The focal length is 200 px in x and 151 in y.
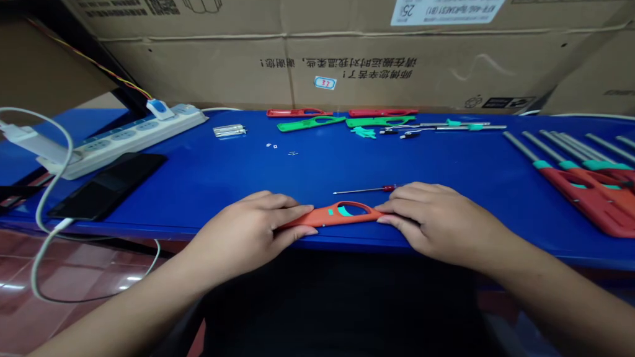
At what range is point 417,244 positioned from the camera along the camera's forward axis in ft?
0.686

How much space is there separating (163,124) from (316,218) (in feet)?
1.277

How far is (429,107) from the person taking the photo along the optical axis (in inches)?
18.16

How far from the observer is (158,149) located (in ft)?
1.223

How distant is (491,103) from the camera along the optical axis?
44.2 cm

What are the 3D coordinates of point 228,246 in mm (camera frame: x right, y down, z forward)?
(-78, 79, 167)

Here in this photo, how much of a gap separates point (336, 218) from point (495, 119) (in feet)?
1.572

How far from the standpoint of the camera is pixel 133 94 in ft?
1.477

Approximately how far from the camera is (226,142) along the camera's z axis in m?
0.387

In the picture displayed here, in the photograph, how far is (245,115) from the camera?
0.465m

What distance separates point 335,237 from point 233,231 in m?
0.125

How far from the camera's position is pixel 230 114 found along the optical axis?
1.547 ft

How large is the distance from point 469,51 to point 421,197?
0.367 meters

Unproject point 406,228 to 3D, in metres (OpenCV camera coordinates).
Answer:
(0.101, 0.075, 0.225)

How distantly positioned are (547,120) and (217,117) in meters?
0.707

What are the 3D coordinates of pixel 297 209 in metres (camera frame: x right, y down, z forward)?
(-0.023, 0.049, 0.226)

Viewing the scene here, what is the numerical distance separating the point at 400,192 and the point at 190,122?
0.437 meters

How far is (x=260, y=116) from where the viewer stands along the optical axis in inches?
18.11
